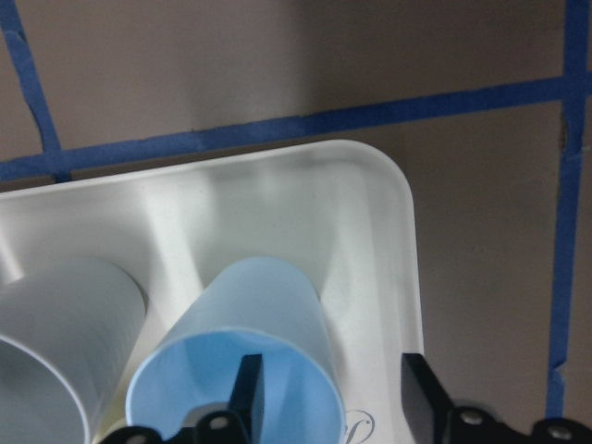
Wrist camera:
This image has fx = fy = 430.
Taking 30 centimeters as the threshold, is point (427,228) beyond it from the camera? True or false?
False

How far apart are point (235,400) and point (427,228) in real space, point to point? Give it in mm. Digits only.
130

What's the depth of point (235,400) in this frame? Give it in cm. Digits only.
11.9

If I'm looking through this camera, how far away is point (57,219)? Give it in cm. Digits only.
20.9

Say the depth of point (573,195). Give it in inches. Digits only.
8.0

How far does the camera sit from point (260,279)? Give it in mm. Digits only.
182

